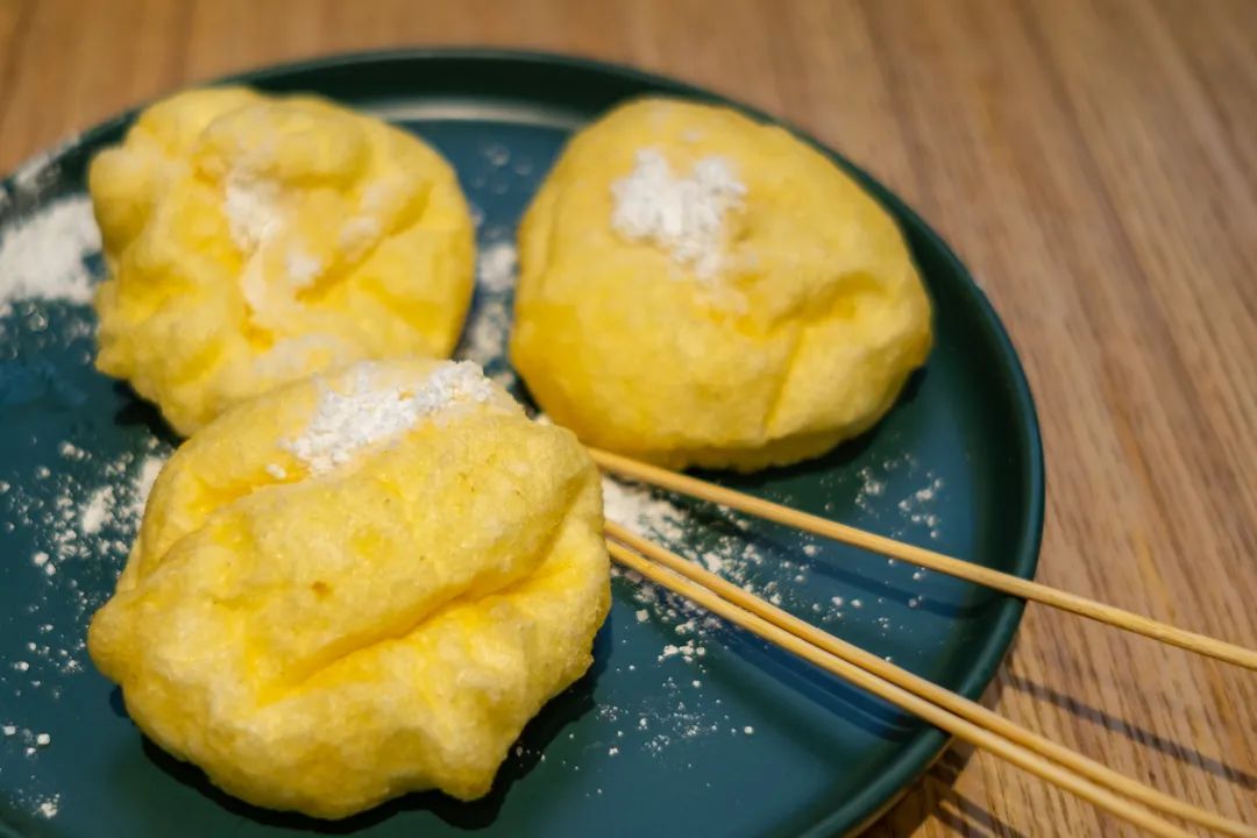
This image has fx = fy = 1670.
> width of the yellow fried dough ball at 360,589?
80 mm
> What's the range from the camera to the yellow fried dough ball at 360,589?
251 mm
